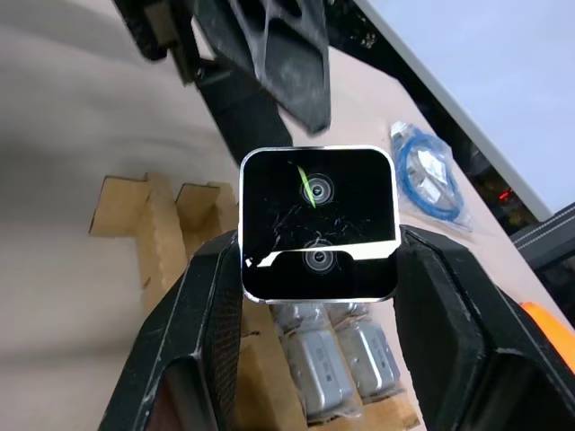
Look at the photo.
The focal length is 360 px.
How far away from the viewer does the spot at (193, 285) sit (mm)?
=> roughly 71mm
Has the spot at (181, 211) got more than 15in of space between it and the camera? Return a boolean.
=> false
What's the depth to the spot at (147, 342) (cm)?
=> roughly 6.3cm
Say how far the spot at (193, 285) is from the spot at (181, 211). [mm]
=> roughly 167mm
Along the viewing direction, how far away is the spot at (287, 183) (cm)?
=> roughly 10.0cm
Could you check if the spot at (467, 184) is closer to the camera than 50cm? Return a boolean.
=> false
